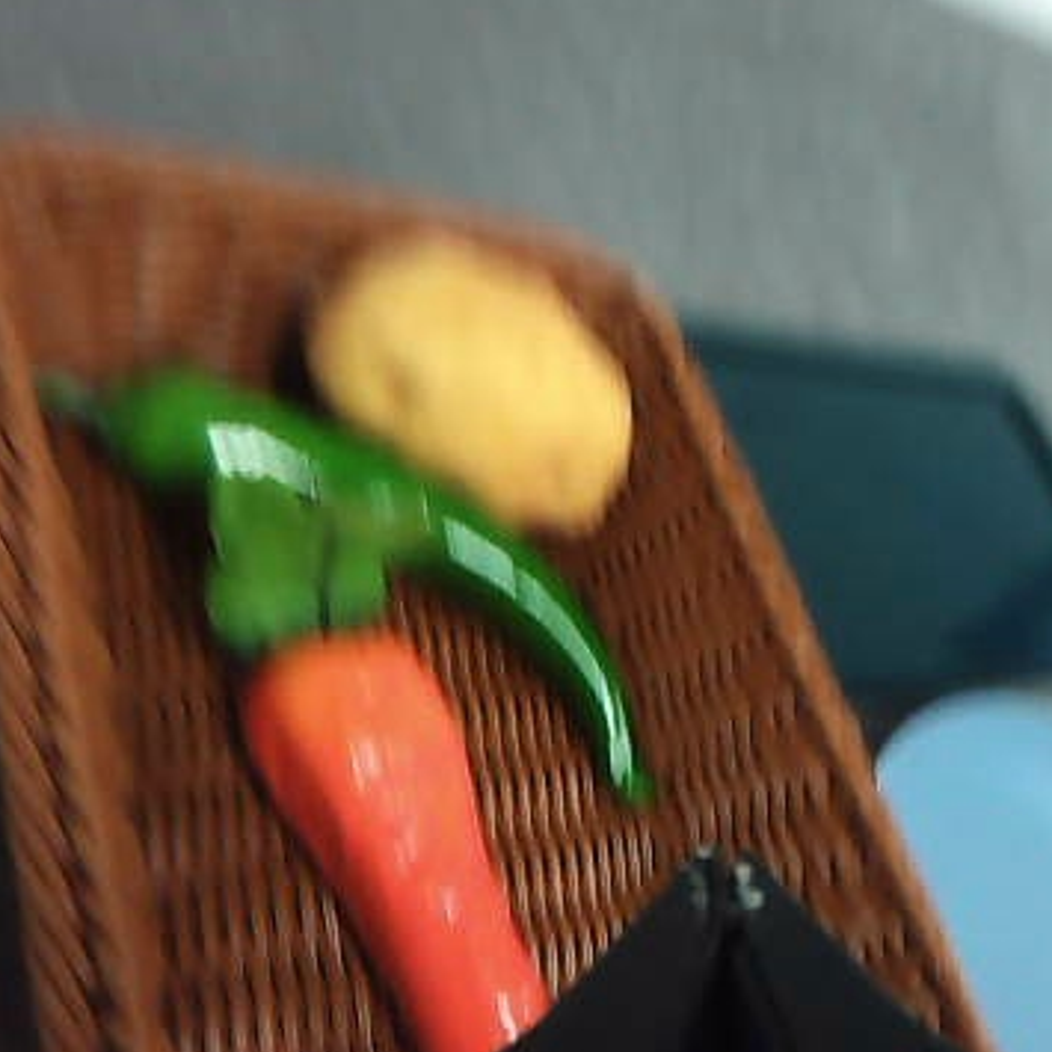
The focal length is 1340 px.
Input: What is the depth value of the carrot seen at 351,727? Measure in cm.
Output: 29 cm
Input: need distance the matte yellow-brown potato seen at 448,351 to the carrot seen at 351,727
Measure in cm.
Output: 10 cm
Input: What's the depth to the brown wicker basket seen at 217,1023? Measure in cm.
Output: 28 cm
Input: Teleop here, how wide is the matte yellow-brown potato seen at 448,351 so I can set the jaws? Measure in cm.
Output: 9 cm
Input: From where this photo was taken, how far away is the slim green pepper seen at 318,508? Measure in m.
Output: 0.33 m
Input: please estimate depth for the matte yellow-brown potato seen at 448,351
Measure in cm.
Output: 34 cm
